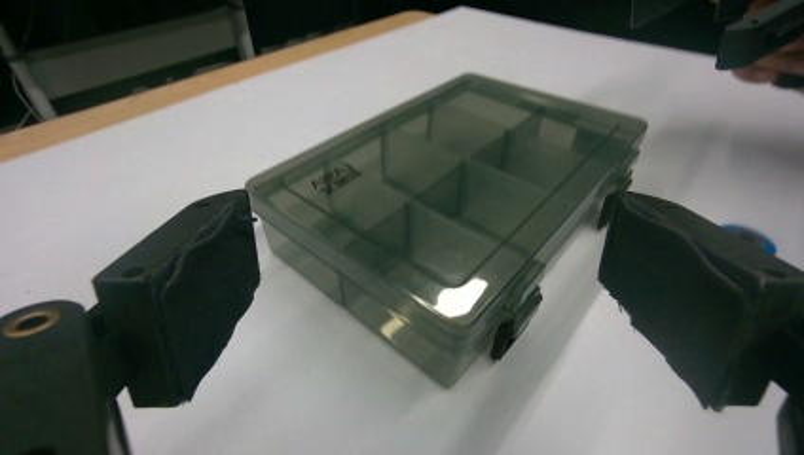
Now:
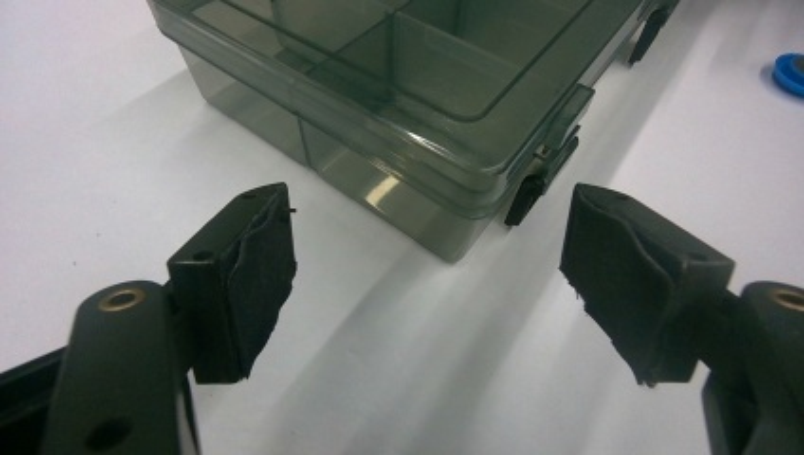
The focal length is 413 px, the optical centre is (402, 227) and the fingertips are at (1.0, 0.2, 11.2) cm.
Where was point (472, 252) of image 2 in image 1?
[463, 380]
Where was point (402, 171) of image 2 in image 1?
[406, 317]
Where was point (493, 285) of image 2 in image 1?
[480, 408]
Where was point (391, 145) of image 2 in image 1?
[397, 299]
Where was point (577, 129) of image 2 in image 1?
[538, 289]
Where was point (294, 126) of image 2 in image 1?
[335, 277]
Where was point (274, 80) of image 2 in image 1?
[321, 247]
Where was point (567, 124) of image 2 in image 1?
[524, 288]
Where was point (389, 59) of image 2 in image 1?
[405, 230]
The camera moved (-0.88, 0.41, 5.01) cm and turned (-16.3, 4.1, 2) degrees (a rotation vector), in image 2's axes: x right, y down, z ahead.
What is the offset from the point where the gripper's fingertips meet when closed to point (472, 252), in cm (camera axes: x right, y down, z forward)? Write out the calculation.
In image 1: (463, 380)
Lens distortion: small
Corrected for the turn = (463, 380) rotated by (16.3, -4.1, -2) degrees = (433, 254)
Parallax in x = 433 - 472 = -39 px
Pixels from centre = 433 - 402 = 31 px
Depth = (focal length * move right - pixels from centre * move ahead) / parallax = (413 * (-0.88) - 31 * 5.01) / (-39) = (-363.44 - 155.31) / (-39) = -518.75 / (-39) = 13.3 cm
Right of the camera = (x - centre x) * depth / focal length = (472 - 402) * 13.3 / 413 = 2.3 cm
Down from the camera = (y - centre y) * depth / focal length = (252 - 227) * 13.3 / 413 = 0.8 cm
From the fingertips = (right, down, depth) - fingertips = (2.3, 0.8, 13.3) - (1.0, 0.2, 11.2) = (1.3, 0.6, 2.1) cm
Between the fingers? no
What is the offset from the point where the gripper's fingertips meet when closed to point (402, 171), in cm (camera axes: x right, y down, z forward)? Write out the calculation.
In image 1: (406, 317)
Lens distortion: small
Corrected for the turn = (406, 317) rotated by (16.3, -4.1, -2) degrees = (377, 198)
Parallax in y = 198 - 171 = 27 px
Pixels from centre = 198 - 227 = -29 px
Depth = (focal length * move down - pixels from centre * move ahead) / parallax = (413 * 0.41 - (-29) * 5.01) / 27 = (169.33 - (-145.29)) / 27 = 314.62 / 27 = 11.7 cm
Right of the camera = (x - centre x) * depth / focal length = (402 - 402) * 11.7 / 413 = 0.0 cm
Down from the camera = (y - centre y) * depth / focal length = (171 - 227) * 11.7 / 413 = -1.6 cm
From the fingertips = (right, down, depth) - fingertips = (0.0, -1.6, 11.7) - (1.0, 0.2, 11.2) = (-1.0, -1.8, 0.5) cm
Between the fingers? maybe
